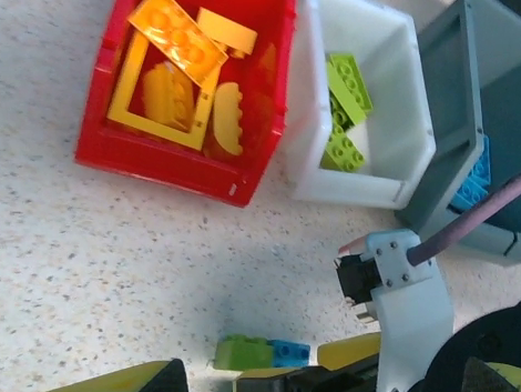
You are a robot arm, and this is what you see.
Prompt: If this photo were printed on thin paper and viewed from the front, which side would the white plastic bin at x=354, y=191 be on, right or left?
Response: right

Prompt: After flipping this image so top swaps with bottom, is the red rectangular plastic bin at x=154, y=160 on the left or right?
Response: left

